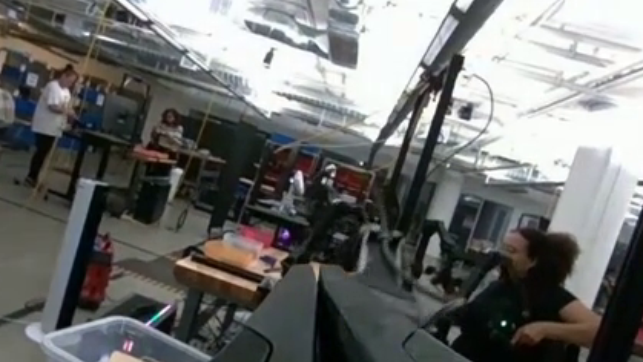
**How much further away from here is the surface at <296, 42> than the surface at <296, 338>? A rough figure will do. Say it as you would aloud.**
Five hundred twenty-seven centimetres

**How much further away from here is the surface at <352, 151> than the surface at <9, 318>? A rough figure will do. Say it as you would aloud.**
Two hundred seventy-six centimetres

**How far does the camera sit from the surface at <94, 157>? A rough figure will do. Say it as you would aloud.**
Five hundred forty-six centimetres

**Distance of the surface at <488, 151> from the lens? A rough figure will do. Say it as you would aloud.**
Five hundred twenty-two centimetres

